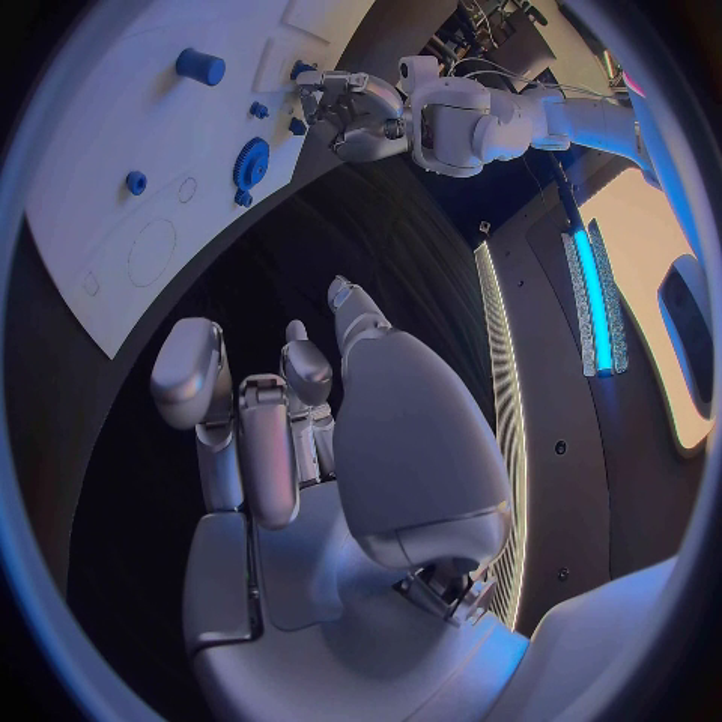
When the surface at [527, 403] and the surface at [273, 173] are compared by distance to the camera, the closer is the surface at [273, 173].
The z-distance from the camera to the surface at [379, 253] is 39 in.
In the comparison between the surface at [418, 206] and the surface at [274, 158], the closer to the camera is the surface at [274, 158].
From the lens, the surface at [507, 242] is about 74 in away.
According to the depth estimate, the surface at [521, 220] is 72 in from the camera.
